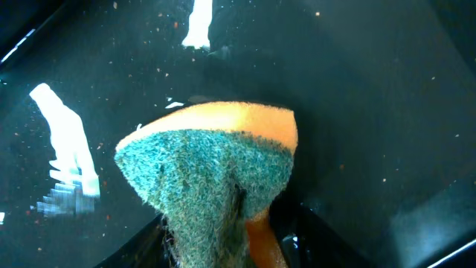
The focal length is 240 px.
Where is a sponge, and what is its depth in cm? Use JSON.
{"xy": [210, 155], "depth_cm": 7.1}
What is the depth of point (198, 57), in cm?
9.2
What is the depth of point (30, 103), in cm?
9.6
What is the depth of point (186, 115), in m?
0.075
